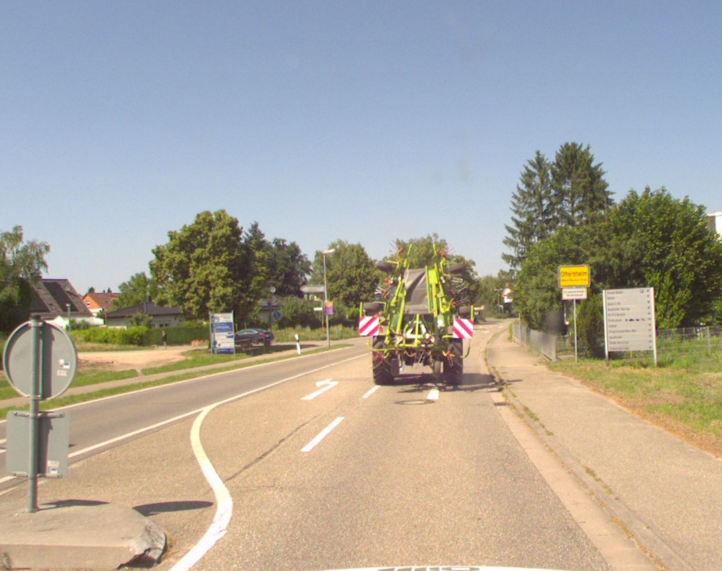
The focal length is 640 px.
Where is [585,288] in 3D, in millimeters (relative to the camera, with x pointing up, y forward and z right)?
(-115, 21214, 7726)

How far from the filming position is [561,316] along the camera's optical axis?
84.6 feet

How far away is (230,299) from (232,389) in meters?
26.0

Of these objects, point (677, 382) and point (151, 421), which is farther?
point (677, 382)

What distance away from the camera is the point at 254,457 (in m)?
7.71

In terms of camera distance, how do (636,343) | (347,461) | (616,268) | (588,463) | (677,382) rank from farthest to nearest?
1. (616,268)
2. (636,343)
3. (677,382)
4. (347,461)
5. (588,463)

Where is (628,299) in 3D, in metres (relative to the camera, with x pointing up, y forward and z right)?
(-0.40, 18.23, 7.96)

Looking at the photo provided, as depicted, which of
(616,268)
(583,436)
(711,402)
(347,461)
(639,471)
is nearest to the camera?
(639,471)

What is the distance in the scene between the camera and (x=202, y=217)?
44.7 metres

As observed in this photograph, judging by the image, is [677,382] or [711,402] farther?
[677,382]

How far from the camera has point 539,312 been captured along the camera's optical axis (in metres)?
25.5

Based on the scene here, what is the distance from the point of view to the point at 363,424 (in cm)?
1013

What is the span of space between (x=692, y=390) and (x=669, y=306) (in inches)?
510

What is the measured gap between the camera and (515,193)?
68450mm

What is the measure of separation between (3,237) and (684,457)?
71.2 meters

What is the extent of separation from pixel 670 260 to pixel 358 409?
16.2 metres

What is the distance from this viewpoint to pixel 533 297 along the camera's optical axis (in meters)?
25.4

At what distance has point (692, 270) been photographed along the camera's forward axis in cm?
2316

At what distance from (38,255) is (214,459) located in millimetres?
68325

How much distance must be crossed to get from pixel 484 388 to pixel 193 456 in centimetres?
862

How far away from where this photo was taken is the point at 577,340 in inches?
833

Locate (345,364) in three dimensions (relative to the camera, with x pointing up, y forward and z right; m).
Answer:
(-3.06, 24.97, -0.46)

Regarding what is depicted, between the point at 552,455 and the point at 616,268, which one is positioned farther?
the point at 616,268
